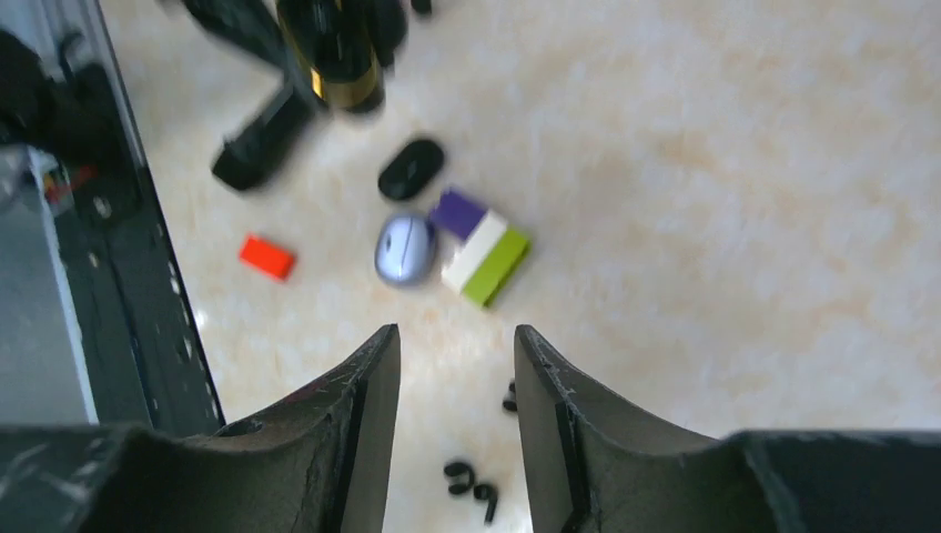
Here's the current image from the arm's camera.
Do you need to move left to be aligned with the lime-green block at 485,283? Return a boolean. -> False
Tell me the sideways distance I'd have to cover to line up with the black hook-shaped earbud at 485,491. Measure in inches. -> My estimate is 0.6 inches to the right.
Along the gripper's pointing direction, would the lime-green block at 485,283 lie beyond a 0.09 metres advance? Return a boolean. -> True
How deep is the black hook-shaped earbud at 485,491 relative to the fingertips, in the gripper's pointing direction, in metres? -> 0.025 metres.
